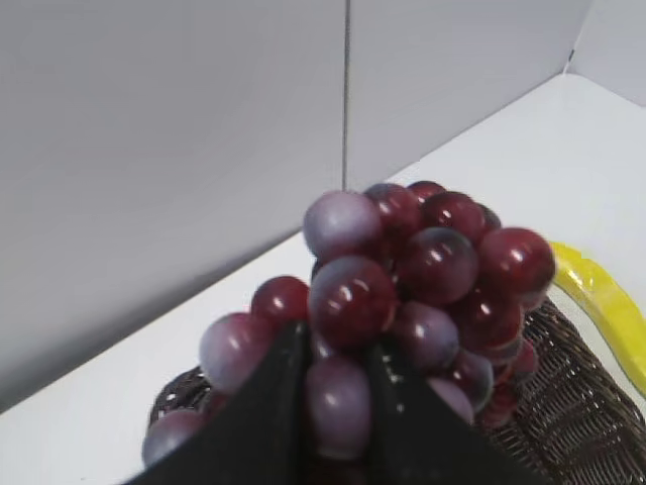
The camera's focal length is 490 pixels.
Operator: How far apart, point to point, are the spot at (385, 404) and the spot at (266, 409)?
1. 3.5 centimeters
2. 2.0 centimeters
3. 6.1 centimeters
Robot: 2
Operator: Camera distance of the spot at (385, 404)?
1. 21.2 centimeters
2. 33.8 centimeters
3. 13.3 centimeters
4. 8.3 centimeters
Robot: 4
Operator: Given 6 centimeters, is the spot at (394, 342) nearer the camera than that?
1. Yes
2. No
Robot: 2
